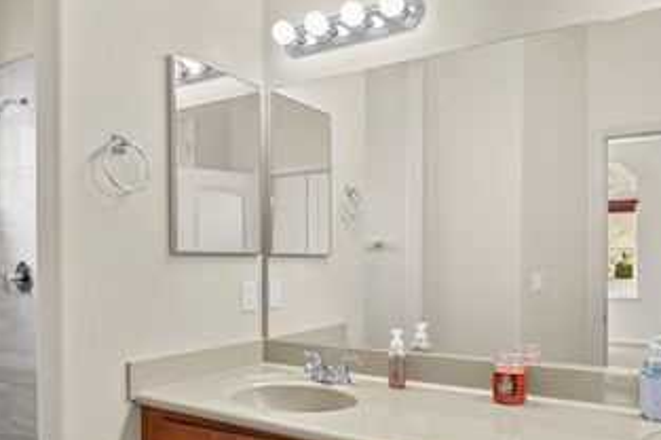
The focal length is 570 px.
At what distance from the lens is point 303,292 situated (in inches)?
89.2

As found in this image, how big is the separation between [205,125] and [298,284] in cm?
68

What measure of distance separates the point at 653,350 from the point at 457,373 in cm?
60

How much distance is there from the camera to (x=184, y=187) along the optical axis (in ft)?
6.59

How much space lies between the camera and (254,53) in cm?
236

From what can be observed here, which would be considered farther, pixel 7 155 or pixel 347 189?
pixel 7 155

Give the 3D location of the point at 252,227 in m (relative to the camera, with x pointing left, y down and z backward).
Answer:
(0.29, 0.04, -2.28)

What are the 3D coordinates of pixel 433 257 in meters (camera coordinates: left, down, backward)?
(-0.36, 0.13, -1.94)

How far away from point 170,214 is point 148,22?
60cm

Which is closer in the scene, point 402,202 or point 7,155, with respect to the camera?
point 402,202

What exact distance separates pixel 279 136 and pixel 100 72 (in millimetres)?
734

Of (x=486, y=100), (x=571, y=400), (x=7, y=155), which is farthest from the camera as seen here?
(x=7, y=155)

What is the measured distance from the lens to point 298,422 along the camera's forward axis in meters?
1.43

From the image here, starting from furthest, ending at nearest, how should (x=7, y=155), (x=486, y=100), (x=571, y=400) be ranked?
(x=7, y=155) > (x=486, y=100) > (x=571, y=400)

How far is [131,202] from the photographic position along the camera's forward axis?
184 cm

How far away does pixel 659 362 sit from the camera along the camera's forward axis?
138 cm

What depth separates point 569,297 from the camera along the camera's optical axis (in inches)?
64.9

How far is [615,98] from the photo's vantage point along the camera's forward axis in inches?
64.1

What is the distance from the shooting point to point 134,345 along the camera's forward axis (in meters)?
1.80

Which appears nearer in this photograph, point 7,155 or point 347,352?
point 347,352

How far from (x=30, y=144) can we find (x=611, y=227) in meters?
2.91

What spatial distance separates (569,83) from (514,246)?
1.68 feet

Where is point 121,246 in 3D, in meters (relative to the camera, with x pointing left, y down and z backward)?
(0.62, 0.09, -1.80)
